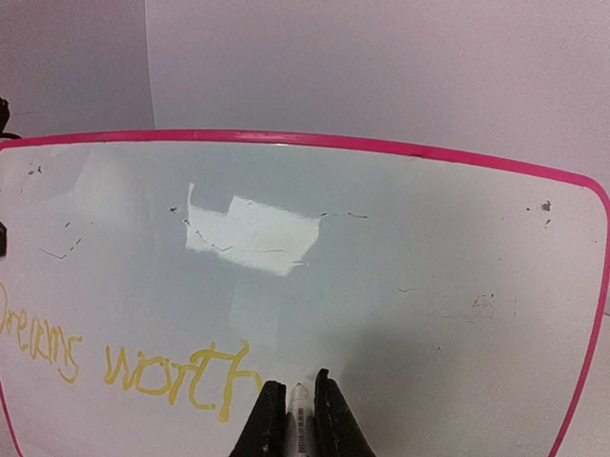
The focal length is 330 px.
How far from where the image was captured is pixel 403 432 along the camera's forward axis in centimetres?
13.8

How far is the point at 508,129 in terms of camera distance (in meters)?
0.400

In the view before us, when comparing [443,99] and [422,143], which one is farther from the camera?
[422,143]

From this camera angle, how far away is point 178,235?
6.39 inches

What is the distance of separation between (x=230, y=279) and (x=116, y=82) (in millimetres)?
759

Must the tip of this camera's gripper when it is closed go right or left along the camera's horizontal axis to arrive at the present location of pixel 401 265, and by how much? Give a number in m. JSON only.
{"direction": "right", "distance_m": 0.045}

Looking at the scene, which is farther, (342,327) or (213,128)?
(213,128)

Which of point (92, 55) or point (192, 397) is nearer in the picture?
point (192, 397)

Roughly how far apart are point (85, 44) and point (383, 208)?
767mm

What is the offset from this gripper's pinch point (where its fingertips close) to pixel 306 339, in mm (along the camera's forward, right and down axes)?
(55, 2, 1)

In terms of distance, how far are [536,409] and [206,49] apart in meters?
0.766

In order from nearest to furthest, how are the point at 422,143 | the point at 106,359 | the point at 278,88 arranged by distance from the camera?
the point at 106,359 → the point at 422,143 → the point at 278,88

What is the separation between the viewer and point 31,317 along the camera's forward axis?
17.7 centimetres

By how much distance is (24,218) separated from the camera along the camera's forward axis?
18.3cm

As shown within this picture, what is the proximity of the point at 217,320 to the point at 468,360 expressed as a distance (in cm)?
12.6

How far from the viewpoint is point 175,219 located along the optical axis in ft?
0.536

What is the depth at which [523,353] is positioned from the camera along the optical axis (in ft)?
0.437

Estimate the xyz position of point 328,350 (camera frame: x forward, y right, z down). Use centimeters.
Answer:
(14.7, 1.4, 5.7)

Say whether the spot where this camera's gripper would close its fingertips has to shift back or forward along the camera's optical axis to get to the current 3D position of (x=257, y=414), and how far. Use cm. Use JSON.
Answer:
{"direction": "back", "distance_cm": 2.1}

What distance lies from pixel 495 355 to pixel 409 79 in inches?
17.17

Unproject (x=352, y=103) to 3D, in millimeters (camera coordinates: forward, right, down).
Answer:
(520, 91, -212)

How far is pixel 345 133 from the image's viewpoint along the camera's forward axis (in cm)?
55.4

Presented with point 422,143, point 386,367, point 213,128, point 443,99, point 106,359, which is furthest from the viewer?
point 213,128

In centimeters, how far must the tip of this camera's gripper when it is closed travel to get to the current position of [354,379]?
6.0

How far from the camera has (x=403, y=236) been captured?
0.479ft

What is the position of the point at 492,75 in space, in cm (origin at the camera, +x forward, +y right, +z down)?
(37.7, 27.7, -21.9)

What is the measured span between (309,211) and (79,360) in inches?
6.82
